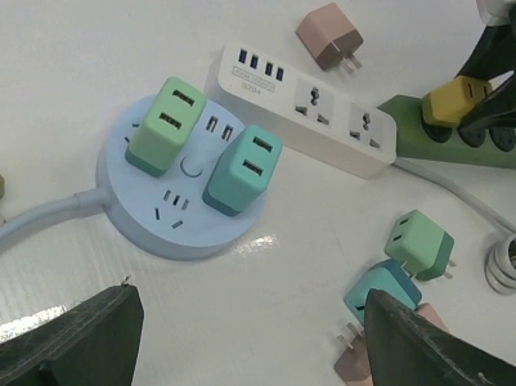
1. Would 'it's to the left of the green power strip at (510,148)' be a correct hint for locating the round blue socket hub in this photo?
Yes.
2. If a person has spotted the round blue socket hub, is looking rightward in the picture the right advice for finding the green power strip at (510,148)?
Yes.
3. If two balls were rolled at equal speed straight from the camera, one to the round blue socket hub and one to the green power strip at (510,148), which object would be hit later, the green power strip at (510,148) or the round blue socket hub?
The green power strip.
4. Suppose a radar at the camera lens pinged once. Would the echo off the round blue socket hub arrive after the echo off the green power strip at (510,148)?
No.
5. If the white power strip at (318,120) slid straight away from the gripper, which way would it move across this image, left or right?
Right.
